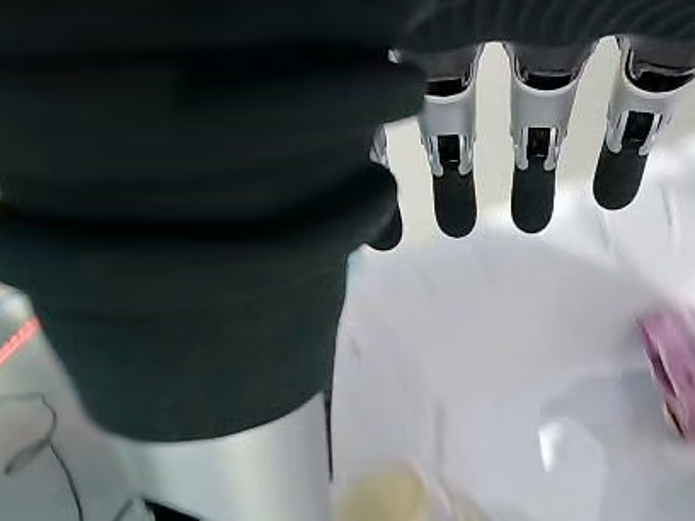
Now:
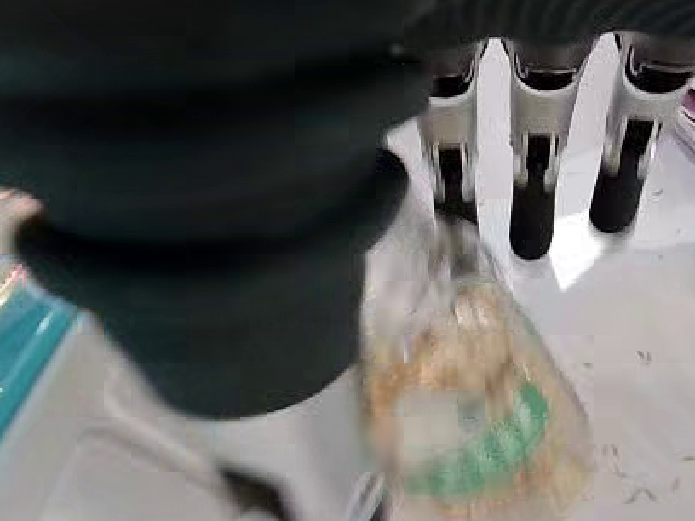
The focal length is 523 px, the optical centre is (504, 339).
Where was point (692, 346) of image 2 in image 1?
out of view
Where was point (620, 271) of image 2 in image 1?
[595, 494]
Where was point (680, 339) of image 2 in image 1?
out of view
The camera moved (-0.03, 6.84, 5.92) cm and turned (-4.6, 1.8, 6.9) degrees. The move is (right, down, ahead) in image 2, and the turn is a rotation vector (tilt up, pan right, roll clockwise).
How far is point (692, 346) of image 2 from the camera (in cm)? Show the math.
Match in image 1: out of view, so can't triangulate
Depth by eye ≈ 15.2 cm
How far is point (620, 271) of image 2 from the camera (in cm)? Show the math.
Match in image 1: (595, 494)
Lens distortion: small
Corrected for the turn = (595, 494) rotated by (4.6, -1.8, -6.9) degrees = (592, 438)
Shift in y = 438 - 271 = 167 px
Pixels from centre = 438 - 339 = 99 px
Depth = (focal length * move down - pixels from centre * move ahead) / shift = (523 * 6.84 - 99 * 5.92) / 167 = (3577.32 - 586.08) / 167 = 2991.24 / 167 = 17.9 cm
